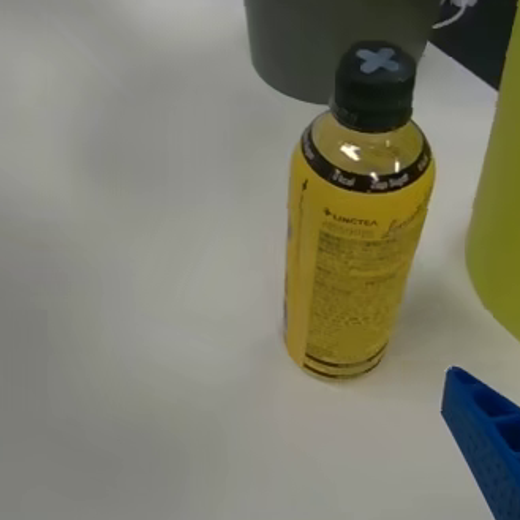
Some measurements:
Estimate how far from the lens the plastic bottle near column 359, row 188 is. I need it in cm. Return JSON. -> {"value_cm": 24.9}
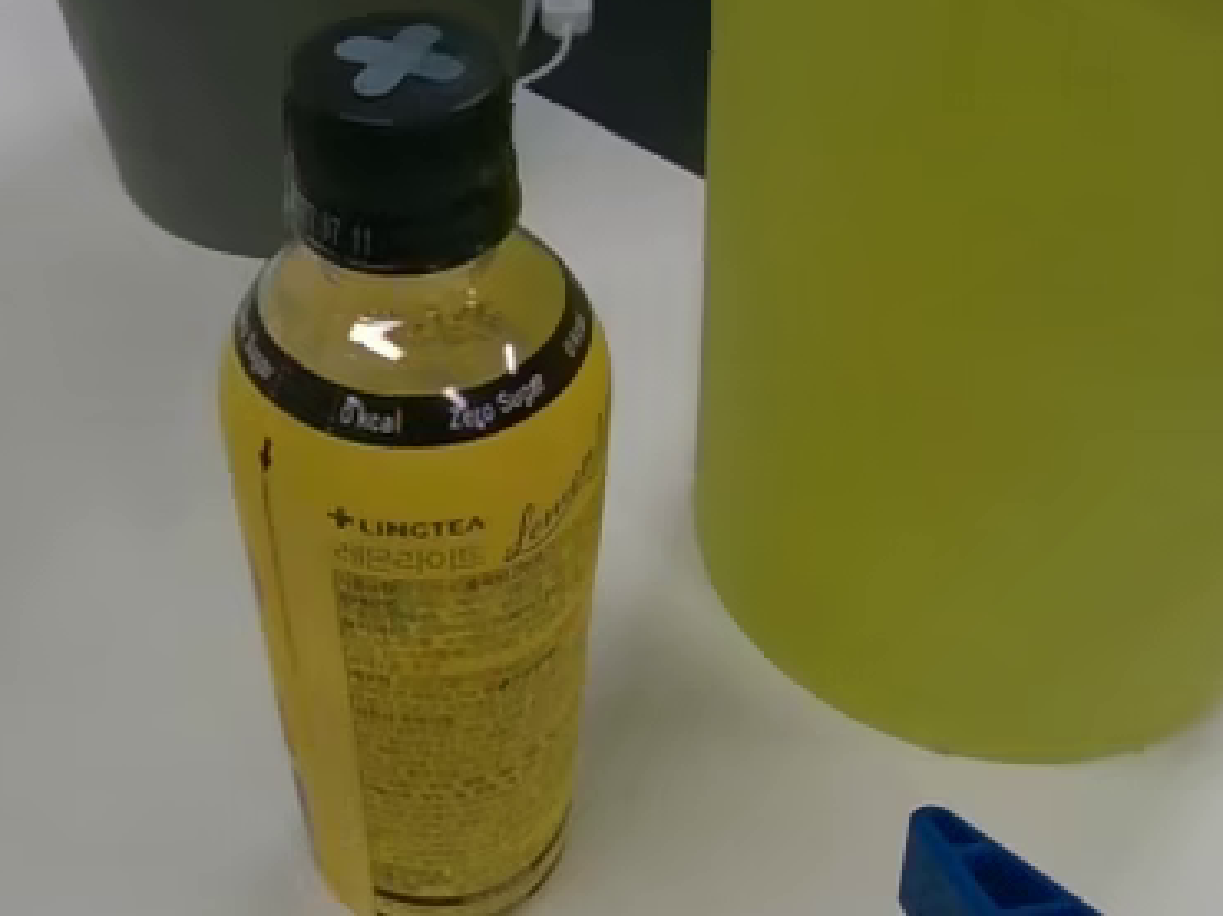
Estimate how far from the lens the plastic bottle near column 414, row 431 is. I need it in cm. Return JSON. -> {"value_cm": 18.2}
